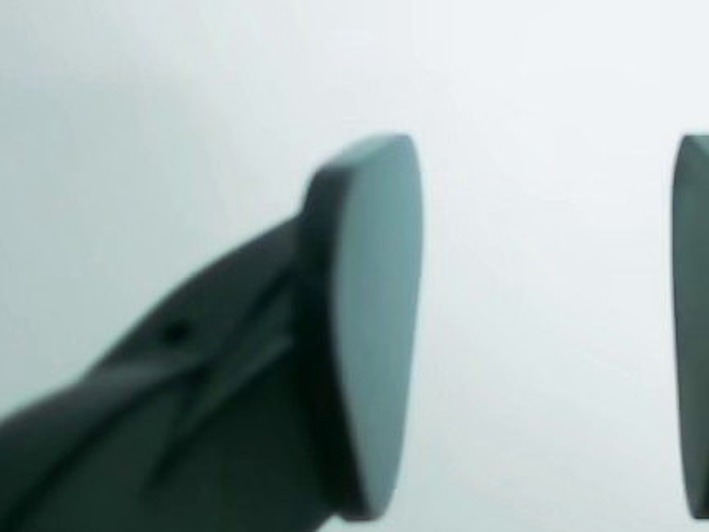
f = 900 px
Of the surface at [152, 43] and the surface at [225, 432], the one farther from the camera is the surface at [152, 43].
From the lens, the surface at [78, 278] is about 26.7 centimetres away.
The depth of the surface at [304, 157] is 26.2 centimetres.
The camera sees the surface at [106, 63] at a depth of 27.4 centimetres.
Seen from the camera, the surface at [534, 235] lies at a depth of 24.8 centimetres.
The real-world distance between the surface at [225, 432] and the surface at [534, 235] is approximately 17.6 centimetres.
